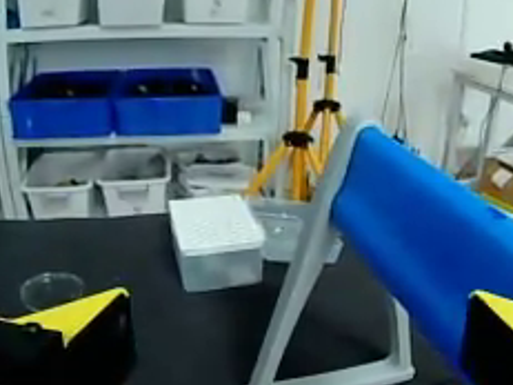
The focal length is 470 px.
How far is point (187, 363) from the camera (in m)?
0.421
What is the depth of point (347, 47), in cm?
251.7
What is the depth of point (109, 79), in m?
2.047
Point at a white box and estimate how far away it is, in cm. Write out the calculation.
Pixel: (216, 234)
Edges: (175, 248), (263, 238)
Size in the image = √((263 − 175)² + (248 − 238)²) = 89 px
Real size ≈ 10.6 cm
Distance = focal length × real size ÷ size in the image = 470 × 10.6 ÷ 89 = 56.0 cm
